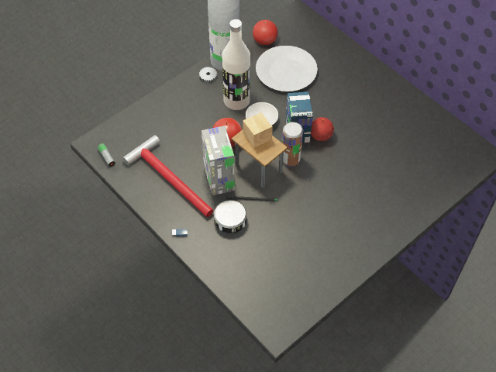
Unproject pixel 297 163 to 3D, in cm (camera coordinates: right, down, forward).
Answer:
(13.3, -6.0, 212.8)

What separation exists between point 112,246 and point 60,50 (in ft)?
3.523

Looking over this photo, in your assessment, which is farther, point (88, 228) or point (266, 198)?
point (88, 228)

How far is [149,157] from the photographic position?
2118 mm

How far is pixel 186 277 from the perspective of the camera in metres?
2.927

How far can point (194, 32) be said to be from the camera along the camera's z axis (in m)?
3.640

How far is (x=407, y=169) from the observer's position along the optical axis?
6.985 ft

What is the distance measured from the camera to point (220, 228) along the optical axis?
2.003m

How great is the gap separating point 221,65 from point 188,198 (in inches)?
18.54

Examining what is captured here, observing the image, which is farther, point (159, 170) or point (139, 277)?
point (139, 277)

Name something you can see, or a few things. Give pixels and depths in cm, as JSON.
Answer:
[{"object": "box", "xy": [218, 160], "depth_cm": 195.7}, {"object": "block", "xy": [257, 129], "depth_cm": 199.1}]

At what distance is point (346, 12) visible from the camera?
7.703 ft

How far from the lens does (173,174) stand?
2088mm

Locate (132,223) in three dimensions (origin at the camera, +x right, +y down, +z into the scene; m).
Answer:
(-0.451, 0.146, 3.057)

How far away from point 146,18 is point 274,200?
1.903m

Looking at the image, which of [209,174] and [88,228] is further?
[88,228]

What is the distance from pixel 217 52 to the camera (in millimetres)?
2270

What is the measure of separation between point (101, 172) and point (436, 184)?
0.902m
